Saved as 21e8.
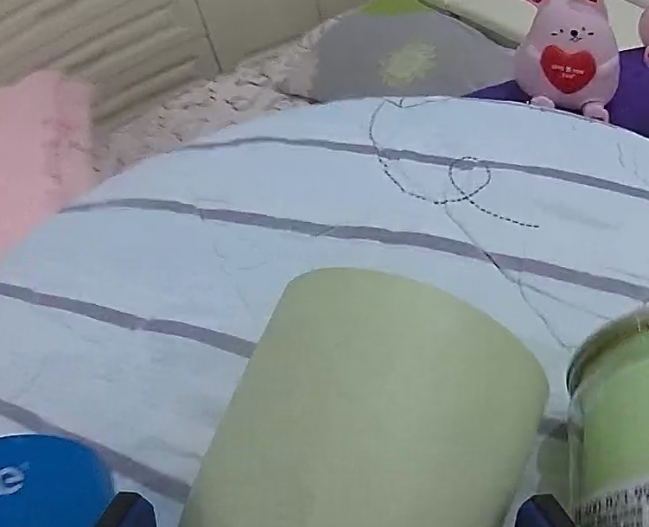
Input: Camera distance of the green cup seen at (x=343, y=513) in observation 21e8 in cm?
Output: Maybe 9.5 cm.
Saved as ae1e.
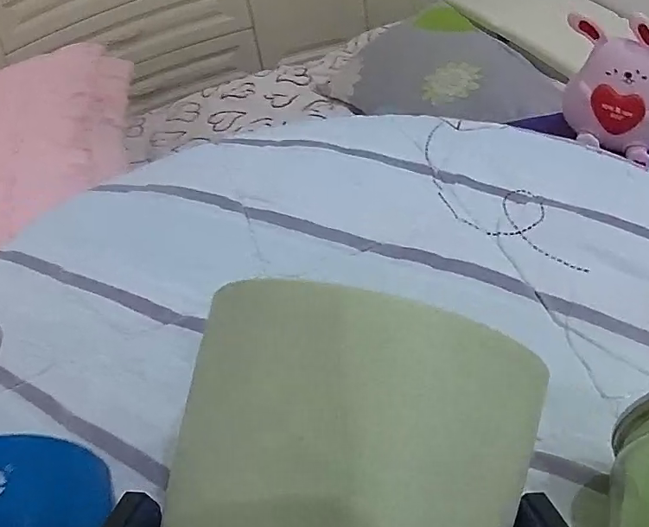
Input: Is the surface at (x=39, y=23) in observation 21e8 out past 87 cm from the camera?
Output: yes
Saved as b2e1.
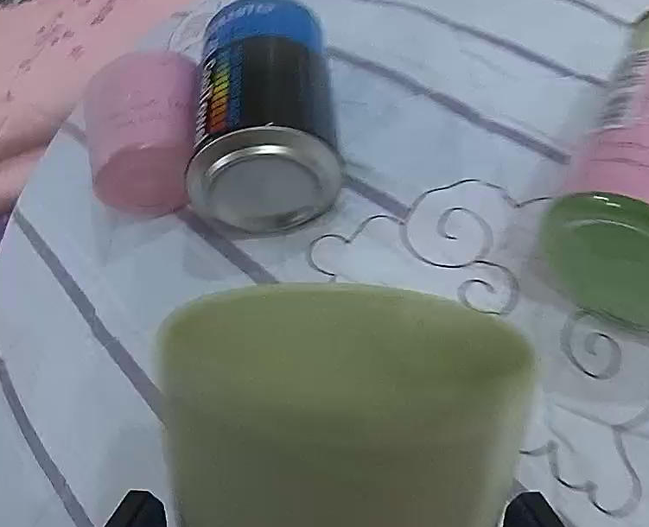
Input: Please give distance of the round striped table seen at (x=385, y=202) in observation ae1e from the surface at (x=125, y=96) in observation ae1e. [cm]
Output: I'd say 105.5 cm.
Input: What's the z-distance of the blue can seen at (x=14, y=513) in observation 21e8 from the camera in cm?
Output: 11.5 cm from the camera.
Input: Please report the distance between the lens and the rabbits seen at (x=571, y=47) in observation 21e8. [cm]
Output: 46.8 cm.
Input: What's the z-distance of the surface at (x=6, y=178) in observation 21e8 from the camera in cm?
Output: Maybe 79.2 cm.
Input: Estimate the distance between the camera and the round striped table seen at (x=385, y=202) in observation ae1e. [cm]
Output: 25.8 cm from the camera.
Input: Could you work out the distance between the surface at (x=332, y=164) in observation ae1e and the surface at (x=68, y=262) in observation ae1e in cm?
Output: Just about 15.0 cm.
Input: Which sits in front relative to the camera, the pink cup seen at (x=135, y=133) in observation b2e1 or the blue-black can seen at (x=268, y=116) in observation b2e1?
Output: The blue-black can, I think.
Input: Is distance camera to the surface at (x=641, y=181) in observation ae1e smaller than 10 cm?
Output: no
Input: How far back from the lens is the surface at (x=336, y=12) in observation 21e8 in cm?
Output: Maybe 182.7 cm.
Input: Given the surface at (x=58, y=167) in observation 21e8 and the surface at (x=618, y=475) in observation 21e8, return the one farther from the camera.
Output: The surface at (x=58, y=167) in observation 21e8 is further away.
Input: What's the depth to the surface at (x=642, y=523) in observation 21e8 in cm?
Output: Close to 8.7 cm.
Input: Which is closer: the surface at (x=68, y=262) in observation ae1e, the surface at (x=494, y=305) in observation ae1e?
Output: That's the surface at (x=494, y=305) in observation ae1e.
